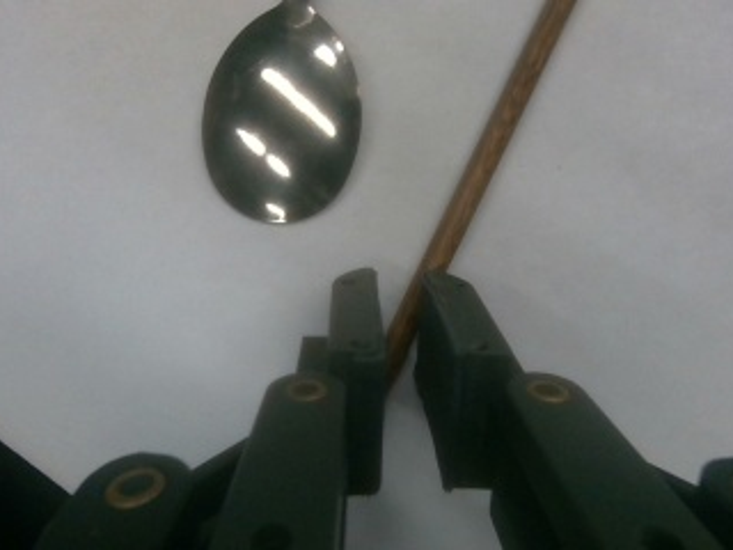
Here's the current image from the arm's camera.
How much distance lies between the brown chopstick at (486, 147) and the spoon at (282, 124), point to point?
=> About 1.9 inches.
Estimate how far from the lens pixel (360, 83) is.
=> I'd say 4.9 inches.
Along the viewing direction, how far away is the spoon at (282, 124)?
=> Looks like 4.6 inches.
Estimate, in the real 3D scene, the distance from pixel (415, 468) to pixel (383, 191).
=> Somewhere around 2.5 inches.
Estimate how far from the lens pixel (8, 182) is.
=> Looks like 4.5 inches.
Please estimate how far pixel (8, 182) lies from pixel (381, 344).
=> Estimated: 4.0 inches.
Is the brown chopstick at (486, 147) nearer to the camera than pixel (381, 344), or the other way round?
=> It's pixel (381, 344).
What's the length of the vector from pixel (360, 83) to pixel (436, 161)?
=> Close to 1.1 inches.
